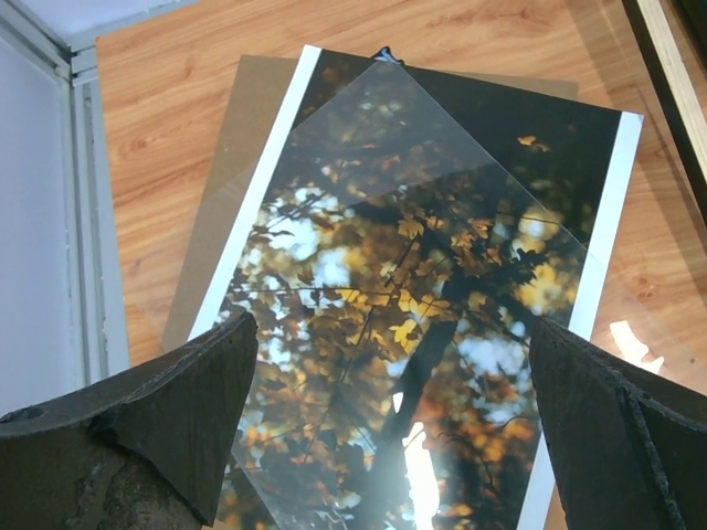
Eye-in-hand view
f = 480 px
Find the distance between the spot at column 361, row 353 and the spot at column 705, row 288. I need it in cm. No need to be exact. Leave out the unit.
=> 26
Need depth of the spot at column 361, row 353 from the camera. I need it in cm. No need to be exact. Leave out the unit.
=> 37
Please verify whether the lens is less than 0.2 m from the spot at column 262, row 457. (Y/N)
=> N
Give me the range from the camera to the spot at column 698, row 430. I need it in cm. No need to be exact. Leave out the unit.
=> 6
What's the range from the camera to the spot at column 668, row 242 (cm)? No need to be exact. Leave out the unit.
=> 35
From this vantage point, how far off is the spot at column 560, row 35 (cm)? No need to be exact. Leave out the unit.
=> 42
